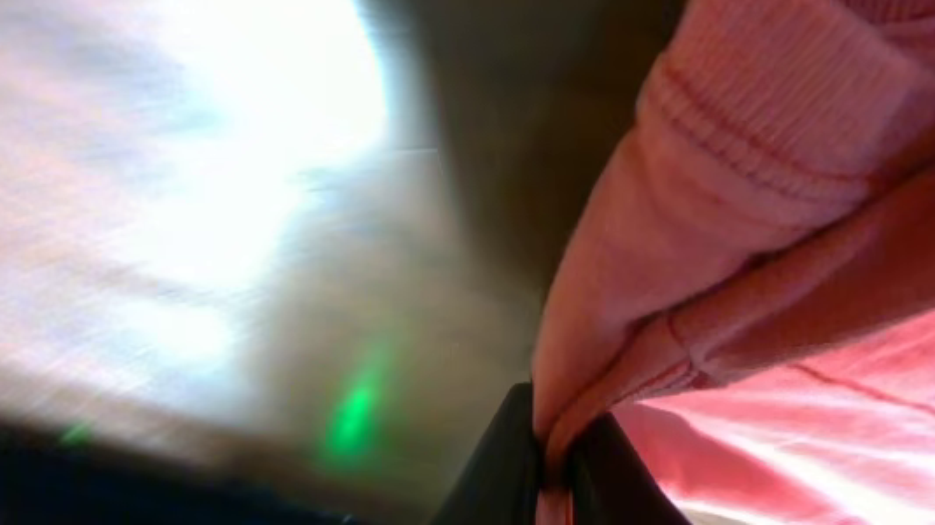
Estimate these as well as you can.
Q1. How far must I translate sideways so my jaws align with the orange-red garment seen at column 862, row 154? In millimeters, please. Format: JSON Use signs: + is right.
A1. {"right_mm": 35}

